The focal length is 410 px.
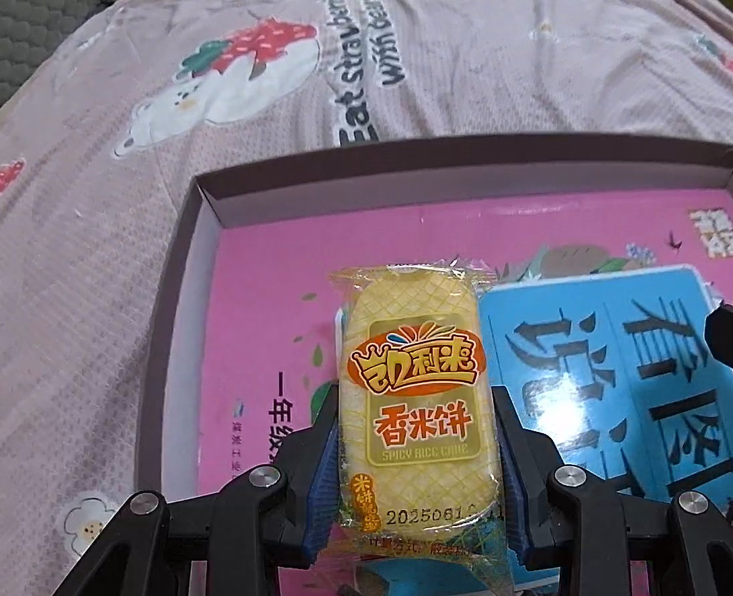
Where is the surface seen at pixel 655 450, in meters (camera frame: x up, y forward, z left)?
(-0.058, 0.118, -0.104)

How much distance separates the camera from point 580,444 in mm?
124

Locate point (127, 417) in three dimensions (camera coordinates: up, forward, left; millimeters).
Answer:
(-50, 150, 102)

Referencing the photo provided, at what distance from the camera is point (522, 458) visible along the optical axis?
8.2 cm

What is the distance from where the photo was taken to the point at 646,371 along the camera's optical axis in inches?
5.22

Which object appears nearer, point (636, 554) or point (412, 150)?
point (636, 554)

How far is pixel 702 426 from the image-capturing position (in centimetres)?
11.7

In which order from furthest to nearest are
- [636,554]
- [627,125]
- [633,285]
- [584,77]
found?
[584,77] > [627,125] > [633,285] > [636,554]

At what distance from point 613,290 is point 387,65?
7.90 inches

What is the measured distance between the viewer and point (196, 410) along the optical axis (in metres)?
0.15

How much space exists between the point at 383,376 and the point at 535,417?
65mm

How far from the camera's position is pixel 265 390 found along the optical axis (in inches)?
5.99

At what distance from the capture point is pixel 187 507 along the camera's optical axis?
2.98 inches

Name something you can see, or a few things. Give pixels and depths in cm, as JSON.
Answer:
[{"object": "rice cake packet", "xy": [417, 407], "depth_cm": 9.8}]

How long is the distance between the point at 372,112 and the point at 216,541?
22.1 cm

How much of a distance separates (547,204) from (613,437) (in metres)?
0.11

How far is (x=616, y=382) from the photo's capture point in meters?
0.13

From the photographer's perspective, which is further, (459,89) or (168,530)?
(459,89)
